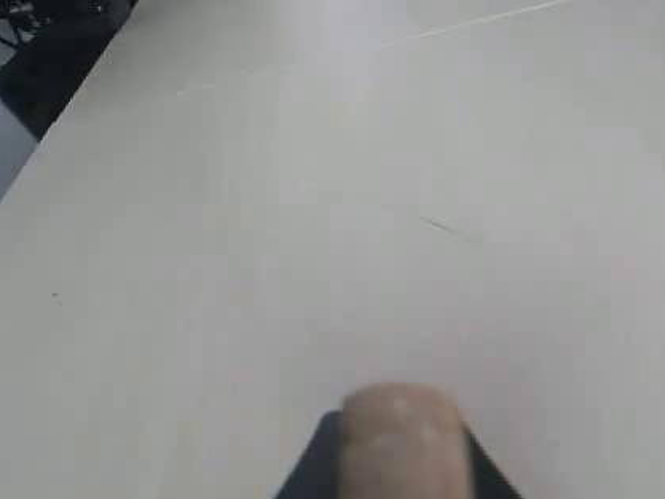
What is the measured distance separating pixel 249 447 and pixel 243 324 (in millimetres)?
96

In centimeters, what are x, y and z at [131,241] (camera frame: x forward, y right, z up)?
(56.3, -14.1, 0.6)

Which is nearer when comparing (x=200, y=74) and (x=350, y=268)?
(x=350, y=268)

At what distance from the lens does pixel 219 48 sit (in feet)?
2.982

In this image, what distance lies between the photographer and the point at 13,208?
0.662 m

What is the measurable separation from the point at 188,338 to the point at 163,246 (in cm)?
11.6

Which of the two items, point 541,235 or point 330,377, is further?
point 541,235

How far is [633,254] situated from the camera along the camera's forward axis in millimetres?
413

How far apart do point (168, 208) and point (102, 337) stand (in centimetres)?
14.8

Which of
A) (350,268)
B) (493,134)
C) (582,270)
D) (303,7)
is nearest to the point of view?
(582,270)

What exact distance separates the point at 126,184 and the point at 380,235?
255 millimetres

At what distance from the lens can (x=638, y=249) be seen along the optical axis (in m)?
0.416

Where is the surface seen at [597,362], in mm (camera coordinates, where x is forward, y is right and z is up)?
(355, 121, -52)

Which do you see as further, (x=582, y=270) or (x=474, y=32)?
(x=474, y=32)

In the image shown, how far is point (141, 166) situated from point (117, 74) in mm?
288

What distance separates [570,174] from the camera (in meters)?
0.497

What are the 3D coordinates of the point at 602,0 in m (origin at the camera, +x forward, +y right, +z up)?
(0.747, 0.259, 0.239)

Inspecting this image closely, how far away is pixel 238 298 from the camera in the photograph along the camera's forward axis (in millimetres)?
471

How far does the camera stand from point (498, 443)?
330 mm

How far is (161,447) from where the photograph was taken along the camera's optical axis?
1.249 feet

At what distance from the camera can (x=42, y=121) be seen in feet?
4.517

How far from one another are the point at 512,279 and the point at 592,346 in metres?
0.069

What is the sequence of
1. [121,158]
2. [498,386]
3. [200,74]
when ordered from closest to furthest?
1. [498,386]
2. [121,158]
3. [200,74]
